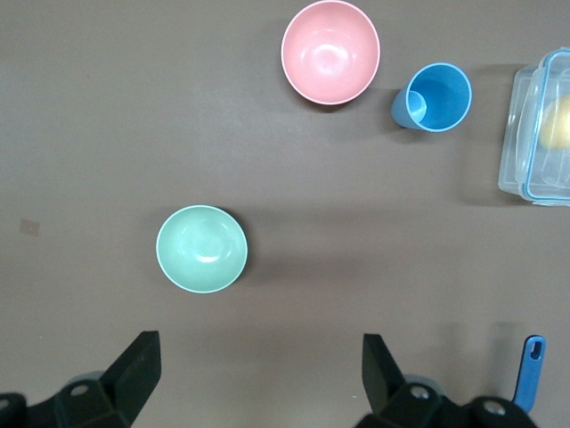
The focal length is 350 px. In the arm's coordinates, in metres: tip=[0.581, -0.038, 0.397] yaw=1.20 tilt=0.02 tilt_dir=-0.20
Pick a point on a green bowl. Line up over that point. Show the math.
Green bowl: at (200, 241)
Where the gripper would land: (277, 218)
Gap right in the image ≈ -0.124 m
Gap up in the image ≈ -0.035 m
Image right, in the arm's axes = (cos(yaw), sin(yaw)) = (cos(1.20), sin(1.20)) = (0.362, 0.932)
Image up, in the arm's axes = (-sin(yaw), cos(yaw)) = (-0.932, 0.362)
Move = gap right × image right + gap up × image up = -0.124 × (0.362, 0.932) + (-0.035) × (-0.932, 0.362) = (-0.012, -0.128) m
Goal = tip + move = (0.581, -0.038) + (-0.012, -0.128) = (0.569, -0.166) m
Distance to move = √((-0.012)² + (-0.128)²) = 0.129 m
Lined up before the move (within 0.02 m)? 0.129 ≥ 0.02, so no
